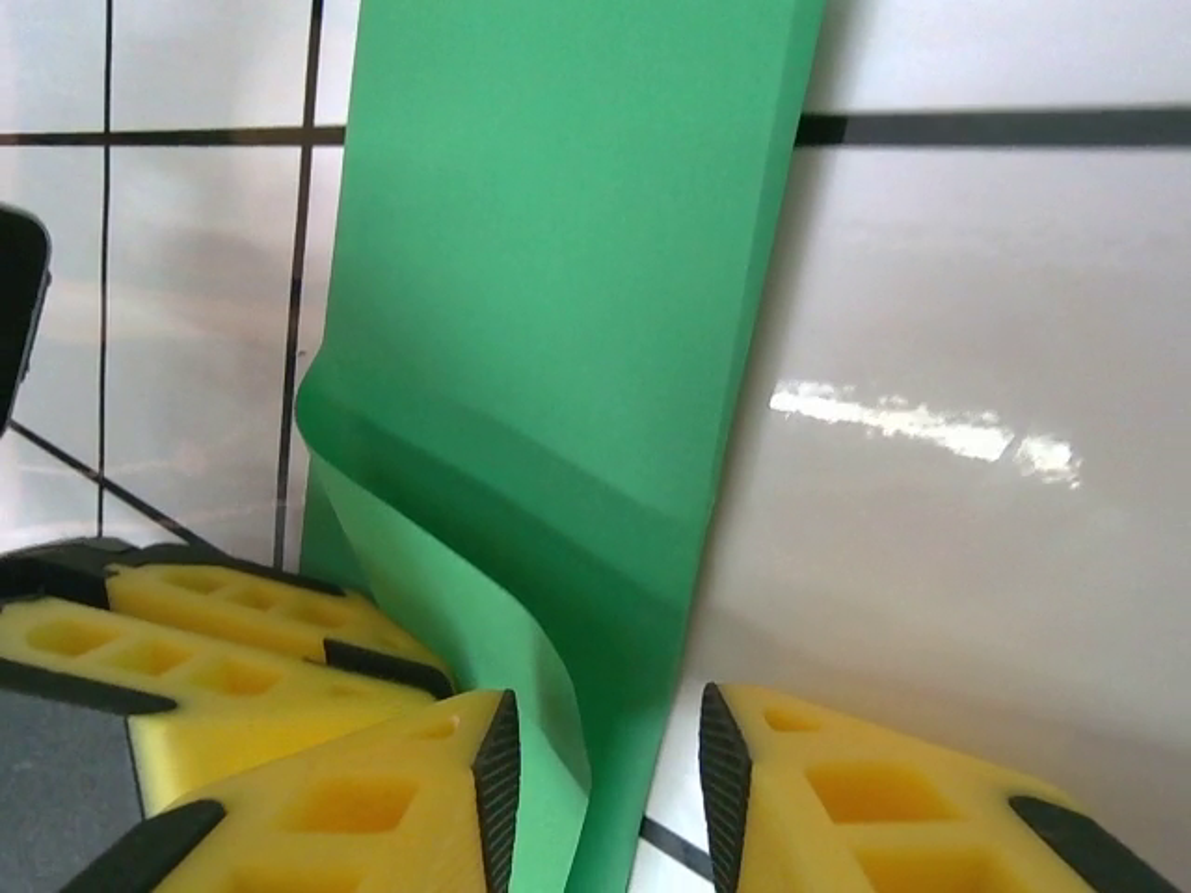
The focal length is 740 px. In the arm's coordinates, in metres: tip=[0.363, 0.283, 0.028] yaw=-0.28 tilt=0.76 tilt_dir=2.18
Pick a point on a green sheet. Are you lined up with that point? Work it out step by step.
Green sheet: pixel (564, 166)
Spot straight below the gripper: (668, 695)
Gap right in the picture ~ -0.014 m
Gap up in the picture ~ 0.076 m
Picture right, in the arm's axes = (cos(yaw), sin(yaw)) = (cos(-0.28), sin(-0.28)) = (0.961, -0.276)
Picture up, in the arm's axes = (-sin(yaw), cos(yaw)) = (0.276, 0.961)
Move = gap right * picture right + gap up * picture up = -0.014 * (0.961, -0.276) + 0.076 * (0.276, 0.961) = (0.008, 0.077) m
Target = tip + move = (0.363, 0.283) + (0.008, 0.077) = (0.371, 0.360) m
Length of the move = sqrt(0.008**2 + 0.077**2) = 0.077 m
Lined up (within 0.02 m)? 0.077 >= 0.02, so no
